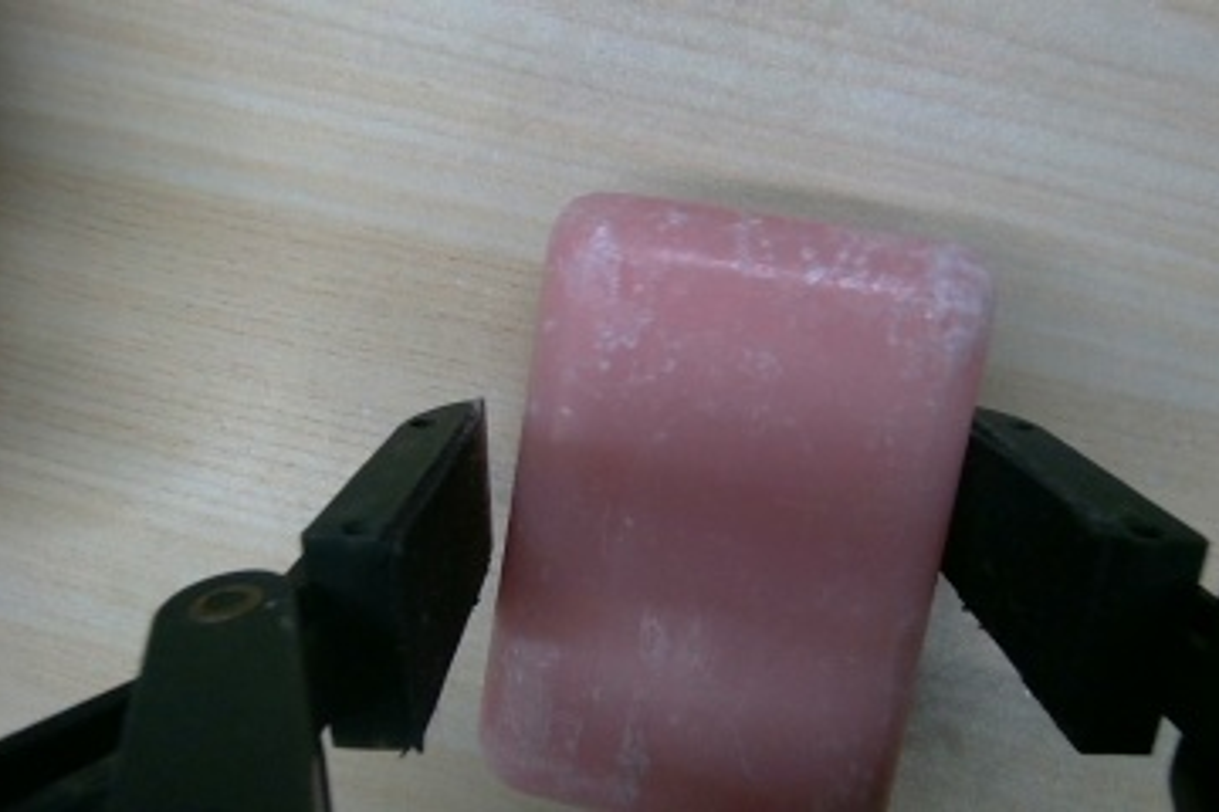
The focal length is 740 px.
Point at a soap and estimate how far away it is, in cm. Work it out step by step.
Pixel: (760, 360)
Endpoints: (515, 486), (940, 551)
Size in the image = sqrt((940 - 515)^2 + (551 - 486)^2) = 430 px
Real size ≈ 4.5 cm
Depth = focal length * real size / size in the image = 740 * 4.5 / 430 = 7.7 cm
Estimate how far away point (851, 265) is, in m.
0.073
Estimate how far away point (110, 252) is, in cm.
12.1
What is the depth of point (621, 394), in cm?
7.6
